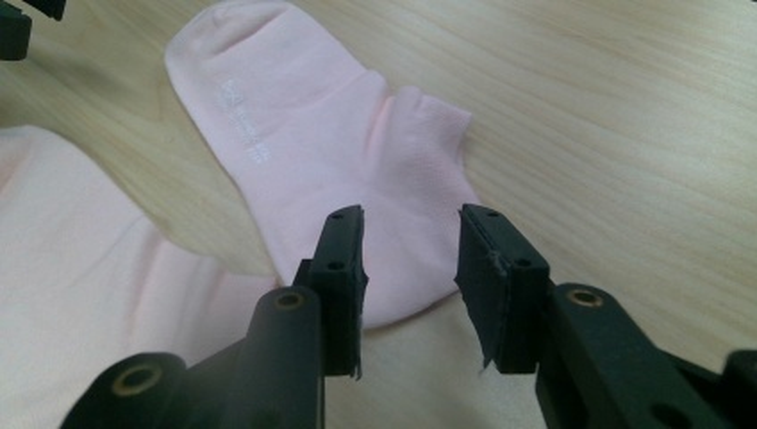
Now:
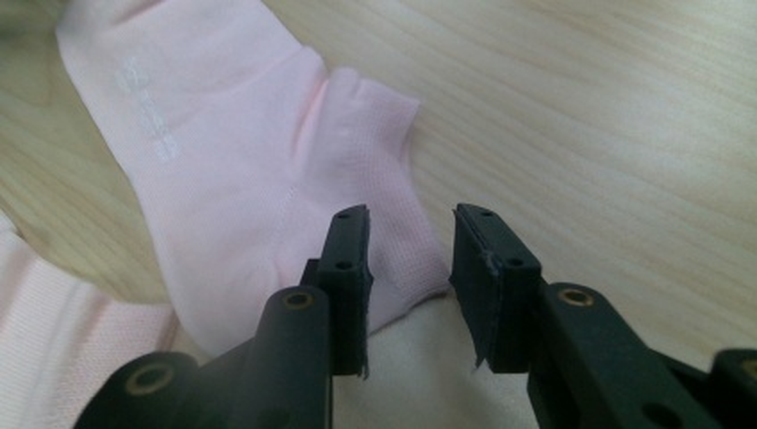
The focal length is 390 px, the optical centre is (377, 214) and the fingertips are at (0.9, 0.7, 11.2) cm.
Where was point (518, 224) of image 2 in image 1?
[559, 216]
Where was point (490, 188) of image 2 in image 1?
[532, 186]
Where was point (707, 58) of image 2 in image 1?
[726, 74]
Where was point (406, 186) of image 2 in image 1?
[464, 183]
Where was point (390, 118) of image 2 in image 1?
[447, 127]
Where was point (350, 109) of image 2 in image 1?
[414, 120]
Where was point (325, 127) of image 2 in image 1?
[394, 135]
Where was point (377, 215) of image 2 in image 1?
[439, 206]
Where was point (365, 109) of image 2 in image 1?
[426, 120]
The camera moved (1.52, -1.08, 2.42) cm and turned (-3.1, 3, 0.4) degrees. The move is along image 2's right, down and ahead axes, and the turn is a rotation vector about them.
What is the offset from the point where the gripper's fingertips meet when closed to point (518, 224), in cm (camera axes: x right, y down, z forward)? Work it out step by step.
Same point in image 1: (559, 216)
Lens distortion: small
Corrected for the turn = (559, 216) rotated by (3.1, -3, -0.4) degrees = (535, 194)
Parallax in y = 194 - 224 = -30 px
Pixels from centre = 194 - 214 = -20 px
Depth = (focal length · move down - pixels from centre · move ahead) / parallax = (390 · (-1.08) - (-20) · 2.42) / (-30) = (-421.2 - (-48.4)) / (-30) = -372.8 / (-30) = 12.4 cm
Right of the camera = (x - centre x) · depth / focal length = (518 - 377) · 12.4 / 390 = 4.5 cm
Down from the camera = (y - centre y) · depth / focal length = (224 - 214) · 12.4 / 390 = 0.3 cm
From the fingertips = (right, down, depth) - fingertips = (4.5, 0.3, 12.4) - (0.9, 0.7, 11.2) = (3.6, -0.4, 1.2) cm
If I closed now, would that point be between the fingertips? maybe
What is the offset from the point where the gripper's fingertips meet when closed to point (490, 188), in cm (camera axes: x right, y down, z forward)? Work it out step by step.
Same point in image 1: (532, 186)
Lens distortion: small
Corrected for the turn = (532, 186) rotated by (3.1, -3, -0.4) degrees = (509, 164)
Parallax in y = 164 - 188 = -24 px
Pixels from centre = 164 - 214 = -50 px
Depth = (focal length · move down - pixels from centre · move ahead) / parallax = (390 · (-1.08) - (-50) · 2.42) / (-24) = (-421.2 - (-121)) / (-24) = -300.2 / (-24) = 12.5 cm
Right of the camera = (x - centre x) · depth / focal length = (490 - 377) · 12.5 / 390 = 3.6 cm
Down from the camera = (y - centre y) · depth / focal length = (188 - 214) · 12.5 / 390 = -0.8 cm
From the fingertips = (right, down, depth) - fingertips = (3.6, -0.8, 12.5) - (0.9, 0.7, 11.2) = (2.7, -1.5, 1.3) cm
If I closed now, would that point be between the fingertips? no
